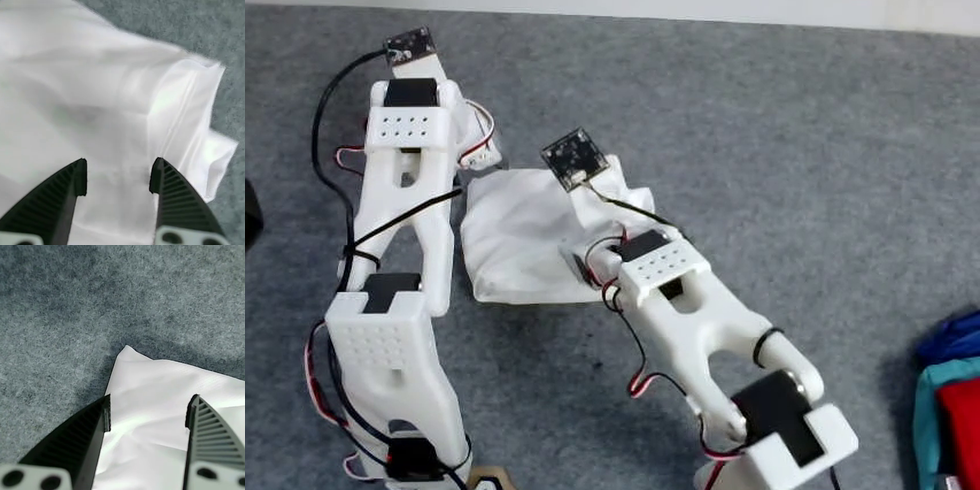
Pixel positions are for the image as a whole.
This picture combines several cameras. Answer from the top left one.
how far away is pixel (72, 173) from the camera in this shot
Approx. 0.112 metres
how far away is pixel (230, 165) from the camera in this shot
Approx. 0.165 metres
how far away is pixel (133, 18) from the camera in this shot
Approx. 0.176 metres
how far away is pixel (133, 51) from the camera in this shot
Approx. 0.172 metres
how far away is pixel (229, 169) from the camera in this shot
Approx. 0.165 metres
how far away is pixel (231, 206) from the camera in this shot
Approx. 0.161 metres
